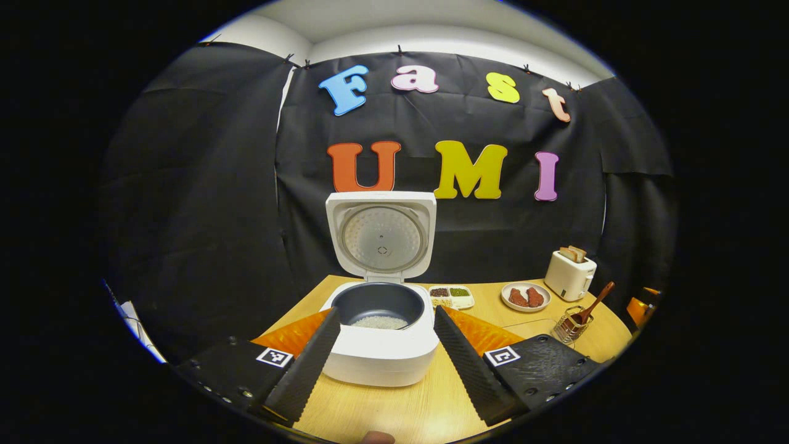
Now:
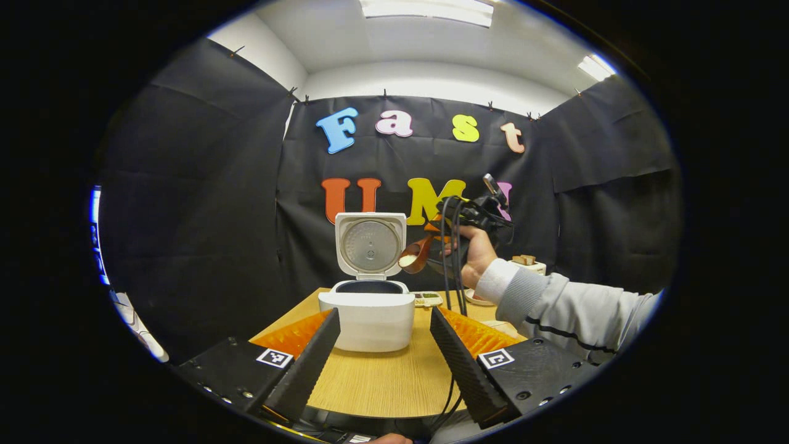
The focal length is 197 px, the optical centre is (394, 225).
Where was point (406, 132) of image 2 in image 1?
[430, 88]
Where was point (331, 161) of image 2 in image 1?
[338, 124]
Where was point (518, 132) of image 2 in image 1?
[561, 99]
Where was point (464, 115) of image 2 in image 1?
[499, 74]
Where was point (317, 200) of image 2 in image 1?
[324, 170]
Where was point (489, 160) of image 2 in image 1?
[533, 125]
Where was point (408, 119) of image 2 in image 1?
[432, 74]
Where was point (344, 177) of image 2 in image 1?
[355, 142]
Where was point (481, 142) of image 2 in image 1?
[522, 104]
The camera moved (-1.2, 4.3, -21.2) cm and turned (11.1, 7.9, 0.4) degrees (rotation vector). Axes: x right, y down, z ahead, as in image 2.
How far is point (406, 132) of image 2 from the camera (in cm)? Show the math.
Same point in image 1: (430, 88)
Lens distortion: too large to triangulate
Depth ≈ 107.0 cm
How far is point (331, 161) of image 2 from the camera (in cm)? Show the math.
Same point in image 1: (338, 124)
Lens distortion: too large to triangulate
Depth ≈ 105.3 cm
